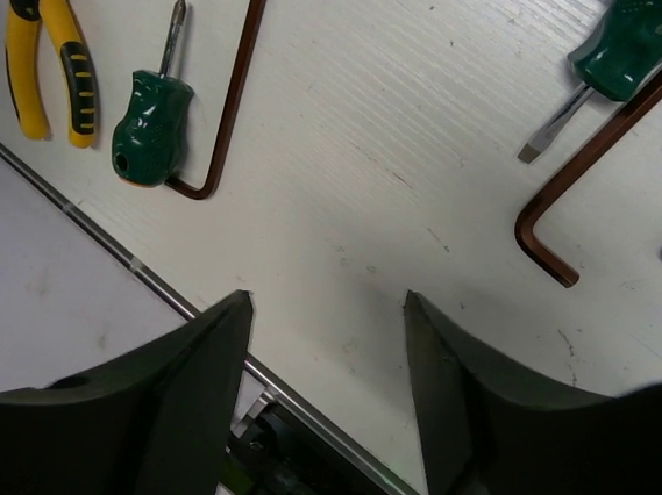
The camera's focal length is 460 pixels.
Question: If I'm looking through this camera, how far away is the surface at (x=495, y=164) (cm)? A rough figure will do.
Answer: 20 cm

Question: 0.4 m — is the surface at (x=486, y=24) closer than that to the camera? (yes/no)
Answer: Yes

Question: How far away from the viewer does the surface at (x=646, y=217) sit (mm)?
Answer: 185 mm

